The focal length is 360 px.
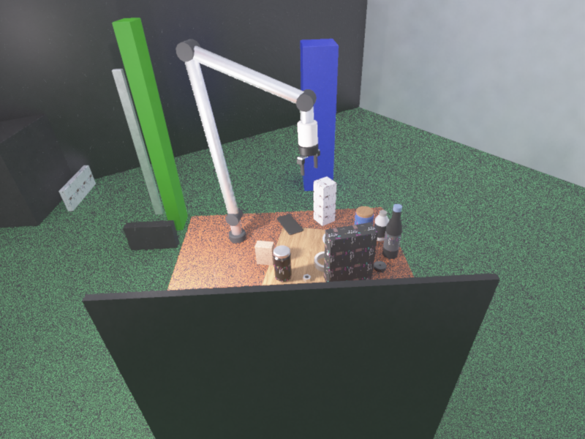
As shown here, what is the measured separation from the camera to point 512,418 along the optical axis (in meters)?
1.655

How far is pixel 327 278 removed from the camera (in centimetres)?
129.6

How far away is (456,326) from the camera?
899 mm

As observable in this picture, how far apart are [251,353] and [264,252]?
49.9cm

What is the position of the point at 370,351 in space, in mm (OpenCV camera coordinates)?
(206, 348, 944)

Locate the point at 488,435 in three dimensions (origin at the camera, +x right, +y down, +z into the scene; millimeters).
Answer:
(878, 967, 1600)

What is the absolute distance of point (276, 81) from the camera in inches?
44.89

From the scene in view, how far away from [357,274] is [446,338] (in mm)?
412

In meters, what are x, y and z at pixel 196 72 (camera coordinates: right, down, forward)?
(-0.312, -0.478, 1.159)

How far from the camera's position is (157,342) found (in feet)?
2.903

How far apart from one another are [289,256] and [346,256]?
20.6 cm

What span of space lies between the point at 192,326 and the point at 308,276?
1.868 ft

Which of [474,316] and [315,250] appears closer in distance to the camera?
[474,316]

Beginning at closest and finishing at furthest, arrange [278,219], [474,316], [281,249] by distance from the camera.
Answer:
[474,316]
[281,249]
[278,219]

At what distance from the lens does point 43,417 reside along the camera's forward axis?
1.726 metres

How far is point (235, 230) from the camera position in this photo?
1.504 m

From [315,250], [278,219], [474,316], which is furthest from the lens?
[278,219]

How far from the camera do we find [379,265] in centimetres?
136.6

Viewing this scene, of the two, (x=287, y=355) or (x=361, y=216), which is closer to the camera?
(x=287, y=355)

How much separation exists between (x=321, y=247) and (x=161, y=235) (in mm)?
1620

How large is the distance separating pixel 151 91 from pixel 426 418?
2.369 metres

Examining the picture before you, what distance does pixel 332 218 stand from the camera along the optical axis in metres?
1.625
